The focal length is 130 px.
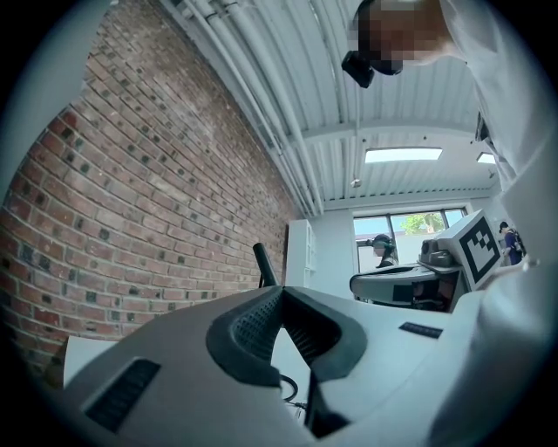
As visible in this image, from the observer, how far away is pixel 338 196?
9.589 ft

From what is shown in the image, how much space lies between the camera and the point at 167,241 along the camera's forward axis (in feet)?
1.613

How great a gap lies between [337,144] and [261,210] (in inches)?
60.36

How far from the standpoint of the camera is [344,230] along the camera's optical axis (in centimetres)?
276.2

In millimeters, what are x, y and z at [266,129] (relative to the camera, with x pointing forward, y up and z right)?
(1197, 960, -147)

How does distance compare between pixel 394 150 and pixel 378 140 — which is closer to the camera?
pixel 394 150

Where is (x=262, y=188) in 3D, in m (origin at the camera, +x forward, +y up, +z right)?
(1.366, 0.363, -0.188)

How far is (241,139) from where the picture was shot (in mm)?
1039

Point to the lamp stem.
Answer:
[262, 264]

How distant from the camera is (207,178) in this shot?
28.62 inches

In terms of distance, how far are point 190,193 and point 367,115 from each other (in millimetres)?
2044

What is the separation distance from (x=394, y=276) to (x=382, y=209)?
11.154 feet

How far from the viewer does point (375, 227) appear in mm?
2759

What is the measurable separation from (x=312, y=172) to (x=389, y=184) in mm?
1925

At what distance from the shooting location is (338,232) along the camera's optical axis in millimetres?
2793

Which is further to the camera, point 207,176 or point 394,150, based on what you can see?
point 394,150

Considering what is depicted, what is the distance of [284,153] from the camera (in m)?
1.565

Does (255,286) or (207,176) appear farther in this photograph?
(255,286)
